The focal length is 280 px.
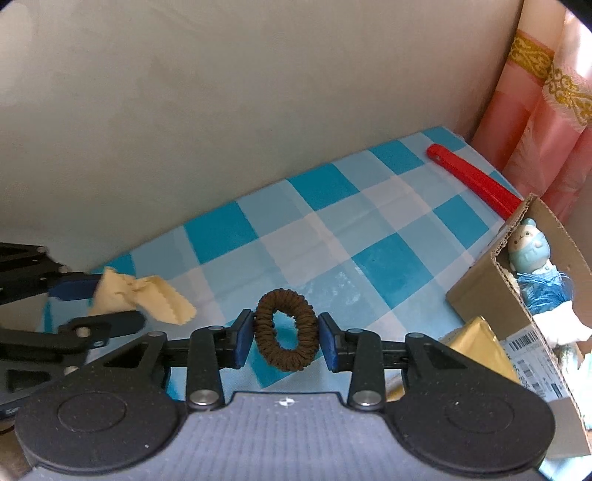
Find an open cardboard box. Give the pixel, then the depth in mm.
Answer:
(492, 296), 154 mm

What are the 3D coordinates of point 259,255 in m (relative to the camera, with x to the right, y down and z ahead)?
(-0.024, 0.001, 0.226)

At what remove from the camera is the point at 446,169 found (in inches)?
11.65

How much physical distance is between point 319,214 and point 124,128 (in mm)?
178

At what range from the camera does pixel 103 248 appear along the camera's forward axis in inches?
8.03

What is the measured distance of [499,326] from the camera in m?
0.154

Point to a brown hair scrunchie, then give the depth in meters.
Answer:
[266,329], 0.132 meters

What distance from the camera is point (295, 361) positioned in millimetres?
128

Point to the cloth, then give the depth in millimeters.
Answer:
(122, 292), 138 millimeters

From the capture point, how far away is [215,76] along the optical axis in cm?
15.0

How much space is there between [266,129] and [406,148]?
20.1cm

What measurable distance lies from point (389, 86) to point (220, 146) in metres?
0.186

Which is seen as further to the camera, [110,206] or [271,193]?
[271,193]

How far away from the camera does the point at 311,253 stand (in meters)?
0.228

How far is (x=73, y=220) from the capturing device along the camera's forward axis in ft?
0.539

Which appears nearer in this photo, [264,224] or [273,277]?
[273,277]

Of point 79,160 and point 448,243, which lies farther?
point 448,243

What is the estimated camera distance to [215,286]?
0.210m

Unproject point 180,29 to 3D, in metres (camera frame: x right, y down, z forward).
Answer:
(-0.062, -0.130, 0.110)

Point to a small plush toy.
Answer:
[527, 244]

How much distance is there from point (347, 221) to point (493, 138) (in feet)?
1.323
